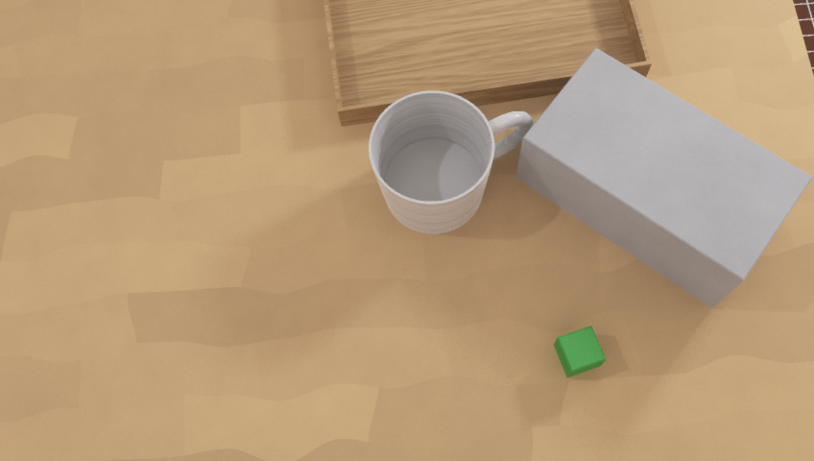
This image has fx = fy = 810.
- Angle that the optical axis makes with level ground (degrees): 69
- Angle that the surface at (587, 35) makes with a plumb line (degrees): 90
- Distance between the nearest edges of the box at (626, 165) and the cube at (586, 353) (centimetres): 6
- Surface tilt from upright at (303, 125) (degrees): 90
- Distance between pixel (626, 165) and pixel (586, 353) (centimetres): 12
